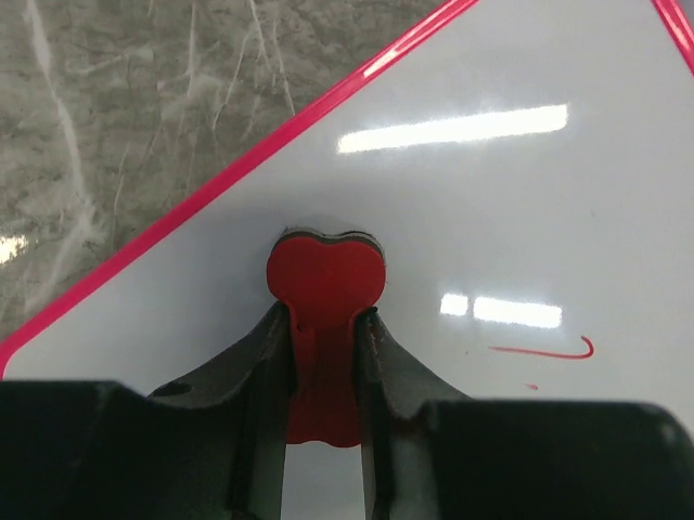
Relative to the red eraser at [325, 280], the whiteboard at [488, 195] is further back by 2.4 cm.
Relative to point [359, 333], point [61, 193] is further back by 5.2 cm.
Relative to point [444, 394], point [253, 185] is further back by 7.7 cm.
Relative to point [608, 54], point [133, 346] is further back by 2.4 cm.
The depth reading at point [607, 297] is 15.8 cm.
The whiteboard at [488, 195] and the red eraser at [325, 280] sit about 6.8 cm from each other.
